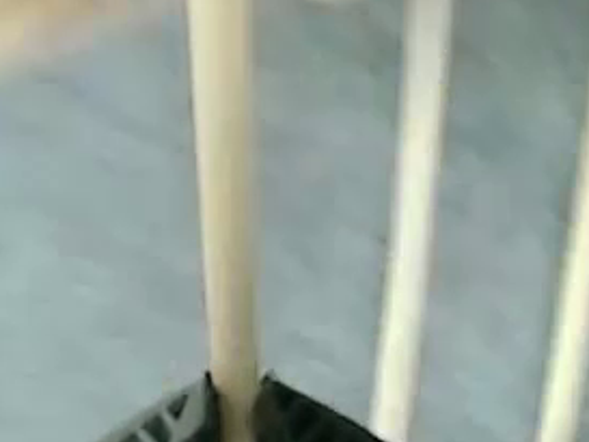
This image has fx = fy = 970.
does the spot at pixel (480, 205) exceed 100 mm in distance from the camera
Answer yes or no. yes
Taking the spot at pixel (566, 216) as the reference, how far behind it is the spot at pixel (87, 261) in depth (mm)? 122 mm
Range to the spot at pixel (525, 324) (mm)? 295 mm
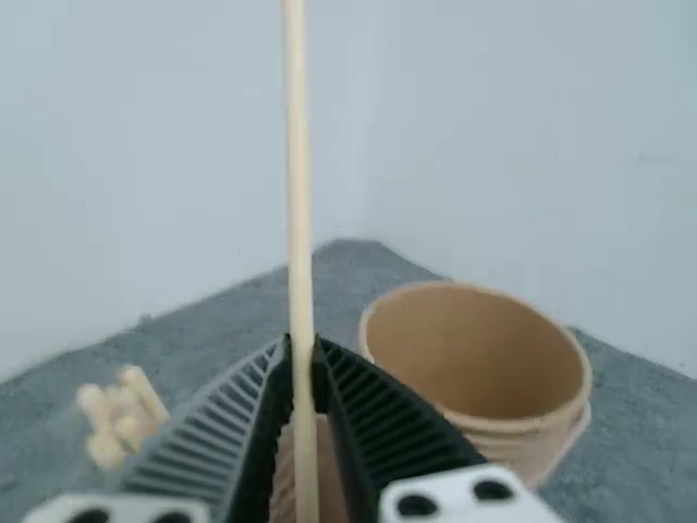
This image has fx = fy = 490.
does the spot at pixel (466, 157) exceed 420 mm in distance from the camera
Answer yes or no. yes
Taking the spot at pixel (392, 430) as the reference, how far behind it is the spot at pixel (513, 56) in depth (mm)? 428 mm
Range to the spot at pixel (36, 408) (mm)? 358 mm
